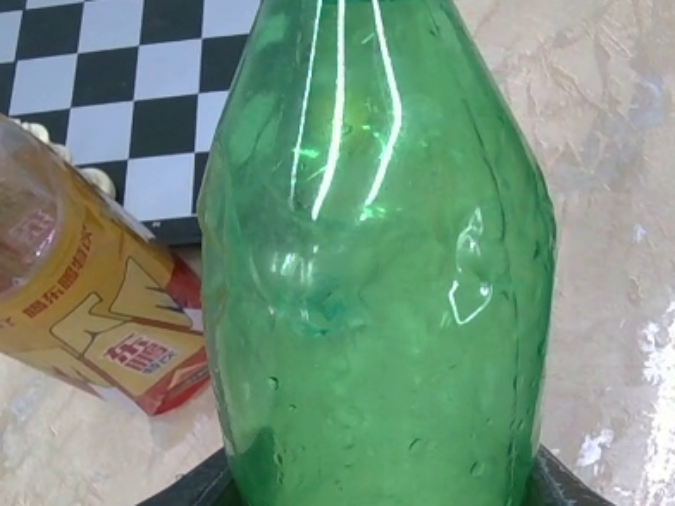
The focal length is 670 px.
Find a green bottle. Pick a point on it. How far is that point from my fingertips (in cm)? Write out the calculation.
Where the fingertips would meet: pixel (388, 448), depth ≈ 14.8 cm
Green bottle: pixel (377, 210), depth ≈ 8.4 cm
Forward = object depth − fingertip depth = 8.4 − 14.8 = -6.4 cm
Right of the fingertips ≈ 0.2 cm
Down from the fingertips ≈ -4.0 cm
Straight-line distance = √(forward² + right² + down²) = √((-6.4)² + 0.2² + (-4.0)²) = 7.5 cm
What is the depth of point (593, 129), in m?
0.343
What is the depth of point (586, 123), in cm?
34.5
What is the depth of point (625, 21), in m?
0.361
